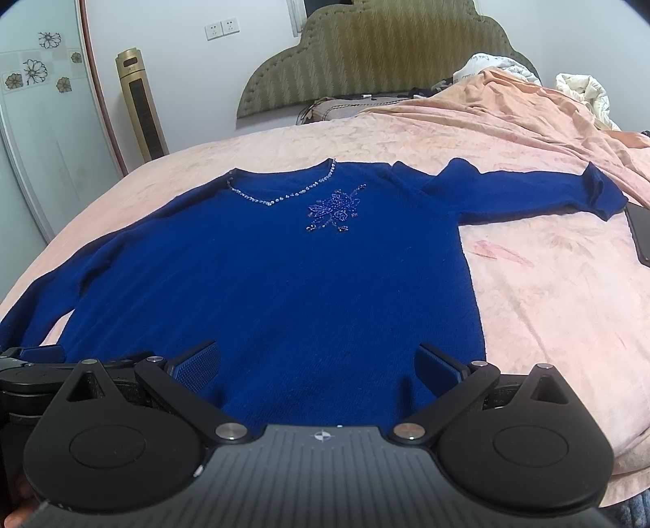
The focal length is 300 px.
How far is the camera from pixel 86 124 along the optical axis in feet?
3.397

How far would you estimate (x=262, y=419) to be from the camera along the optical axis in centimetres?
15.2

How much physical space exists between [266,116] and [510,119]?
1.257 meters

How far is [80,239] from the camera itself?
1.401 feet

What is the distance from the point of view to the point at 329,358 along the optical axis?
18.2cm

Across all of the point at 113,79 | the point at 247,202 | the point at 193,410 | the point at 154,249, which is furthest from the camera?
the point at 113,79

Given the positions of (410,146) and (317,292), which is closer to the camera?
(317,292)

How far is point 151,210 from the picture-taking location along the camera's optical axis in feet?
1.476

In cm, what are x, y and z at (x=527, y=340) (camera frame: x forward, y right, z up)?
(16.5, 13.8, -4.6)

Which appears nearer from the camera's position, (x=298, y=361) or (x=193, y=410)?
(x=193, y=410)

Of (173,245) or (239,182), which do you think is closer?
(173,245)

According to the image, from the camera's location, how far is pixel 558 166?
358 mm

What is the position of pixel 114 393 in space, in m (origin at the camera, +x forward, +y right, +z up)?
(0.062, -0.055, -0.032)

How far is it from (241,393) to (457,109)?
2.586ft

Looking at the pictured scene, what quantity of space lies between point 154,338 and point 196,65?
158.2 cm

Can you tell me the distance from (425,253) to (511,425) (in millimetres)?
209

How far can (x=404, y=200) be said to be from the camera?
330mm

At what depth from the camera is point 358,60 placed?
1.305 metres

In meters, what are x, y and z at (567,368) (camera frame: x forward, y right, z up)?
(0.139, 0.158, -0.063)

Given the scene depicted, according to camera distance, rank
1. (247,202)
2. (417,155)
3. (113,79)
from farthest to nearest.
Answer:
(113,79)
(417,155)
(247,202)

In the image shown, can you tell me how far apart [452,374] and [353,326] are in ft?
0.359

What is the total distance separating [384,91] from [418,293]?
1.614 metres

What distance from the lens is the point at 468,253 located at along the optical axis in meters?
0.244
